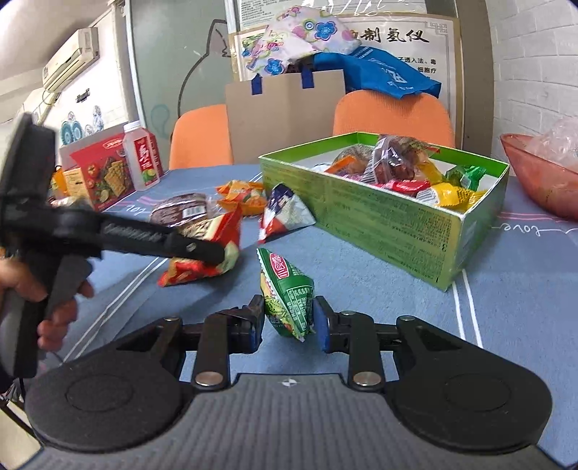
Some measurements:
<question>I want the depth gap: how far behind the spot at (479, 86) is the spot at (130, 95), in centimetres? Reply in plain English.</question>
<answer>Around 55.0 centimetres, I think.</answer>
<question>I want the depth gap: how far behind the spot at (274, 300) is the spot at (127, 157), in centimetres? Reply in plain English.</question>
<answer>Around 37.7 centimetres, I think.</answer>
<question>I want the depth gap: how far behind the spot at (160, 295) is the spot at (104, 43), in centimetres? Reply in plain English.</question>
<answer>Around 87.8 centimetres, I think.</answer>
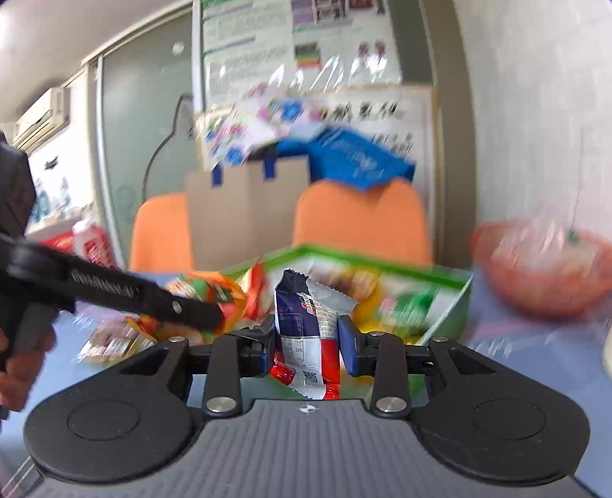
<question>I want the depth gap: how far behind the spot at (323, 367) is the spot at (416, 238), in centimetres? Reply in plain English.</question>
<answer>Around 57.6 centimetres, I think.</answer>
